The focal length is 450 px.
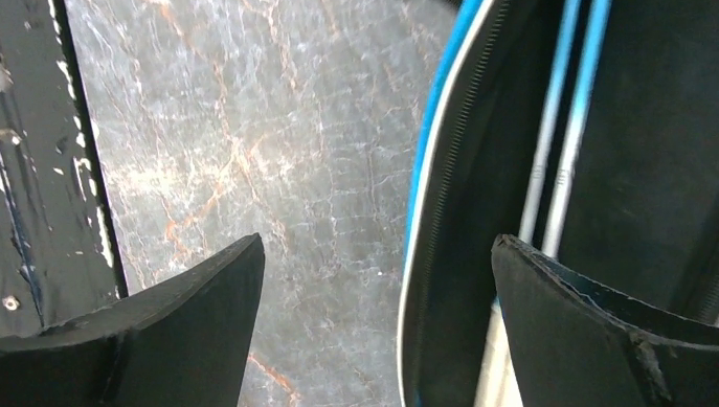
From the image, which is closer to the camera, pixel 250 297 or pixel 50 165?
pixel 250 297

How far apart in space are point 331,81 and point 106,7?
0.501ft

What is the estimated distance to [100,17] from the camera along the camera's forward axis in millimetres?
301

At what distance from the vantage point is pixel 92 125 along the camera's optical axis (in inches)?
12.61

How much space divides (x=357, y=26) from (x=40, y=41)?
0.210 metres

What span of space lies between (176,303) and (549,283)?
0.079 metres

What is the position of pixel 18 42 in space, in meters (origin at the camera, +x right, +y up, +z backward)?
(-0.224, 0.106, -0.305)

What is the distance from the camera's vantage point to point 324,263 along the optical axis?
1.137ft

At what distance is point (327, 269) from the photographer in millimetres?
348

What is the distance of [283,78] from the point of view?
12.18 inches

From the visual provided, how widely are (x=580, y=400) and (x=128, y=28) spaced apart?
33.0 centimetres

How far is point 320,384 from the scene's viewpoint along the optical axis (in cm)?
37.7

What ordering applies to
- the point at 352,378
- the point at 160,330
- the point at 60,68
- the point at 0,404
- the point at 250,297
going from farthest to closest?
1. the point at 352,378
2. the point at 60,68
3. the point at 250,297
4. the point at 160,330
5. the point at 0,404

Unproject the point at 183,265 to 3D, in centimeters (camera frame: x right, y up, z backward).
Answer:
(-13.2, -4.6, -34.9)

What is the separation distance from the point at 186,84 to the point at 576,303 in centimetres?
29.4

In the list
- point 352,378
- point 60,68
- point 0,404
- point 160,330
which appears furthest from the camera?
point 352,378

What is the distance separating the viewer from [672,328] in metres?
0.072

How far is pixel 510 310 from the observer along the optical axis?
0.423 feet

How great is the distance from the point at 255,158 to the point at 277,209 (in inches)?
1.59

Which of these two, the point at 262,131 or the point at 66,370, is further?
the point at 262,131

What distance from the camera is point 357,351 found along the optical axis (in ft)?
1.207

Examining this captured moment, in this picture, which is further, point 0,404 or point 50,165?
point 50,165

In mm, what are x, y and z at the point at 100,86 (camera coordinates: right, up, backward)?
(-175, 80, -313)
